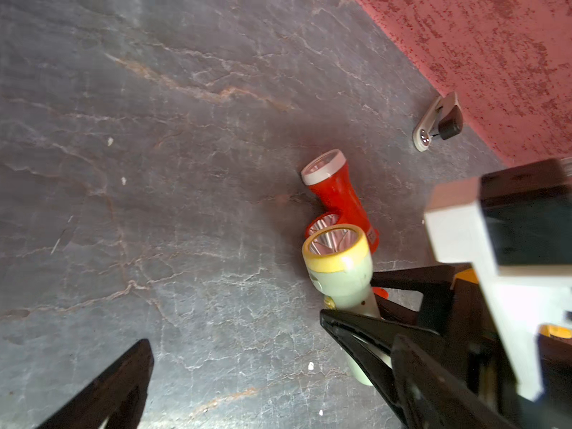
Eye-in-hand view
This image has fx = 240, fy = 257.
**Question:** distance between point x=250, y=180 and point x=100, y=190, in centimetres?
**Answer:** 12.2 centimetres

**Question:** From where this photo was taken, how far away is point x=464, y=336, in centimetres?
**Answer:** 13.5 centimetres

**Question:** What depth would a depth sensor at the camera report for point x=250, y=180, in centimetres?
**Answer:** 23.6 centimetres

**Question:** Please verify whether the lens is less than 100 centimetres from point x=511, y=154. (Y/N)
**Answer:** Y

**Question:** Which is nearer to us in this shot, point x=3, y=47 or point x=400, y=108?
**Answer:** point x=3, y=47

